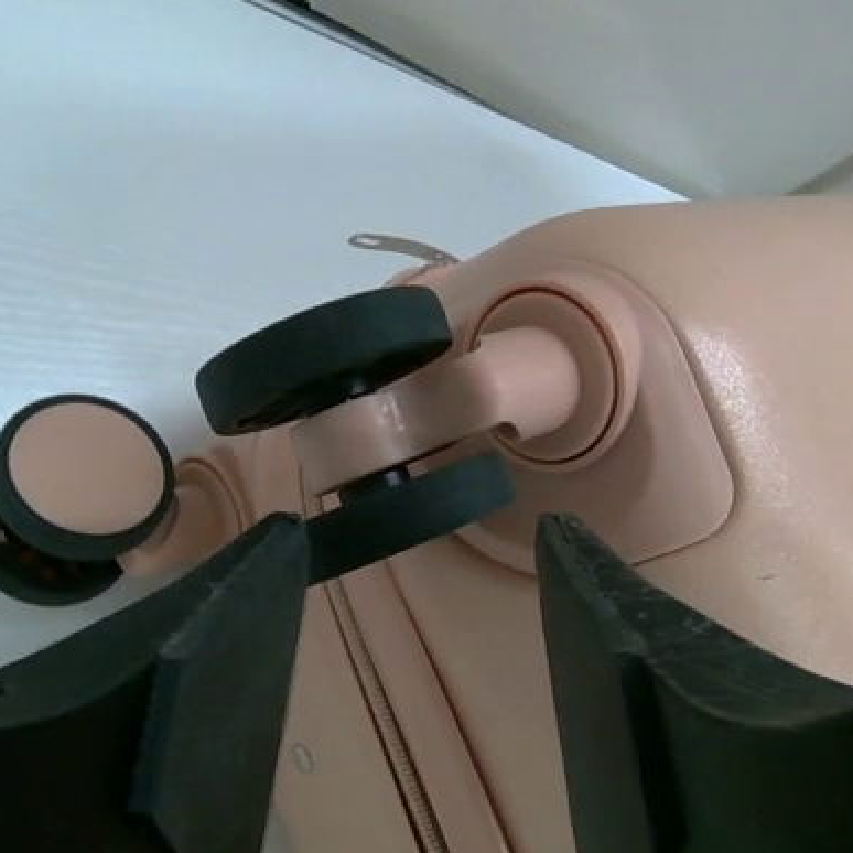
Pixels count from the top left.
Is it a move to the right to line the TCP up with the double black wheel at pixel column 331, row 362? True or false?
false
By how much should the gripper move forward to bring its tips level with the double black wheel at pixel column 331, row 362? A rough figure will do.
3 centimetres
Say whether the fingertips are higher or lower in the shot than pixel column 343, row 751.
higher
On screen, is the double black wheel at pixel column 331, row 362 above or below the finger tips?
above
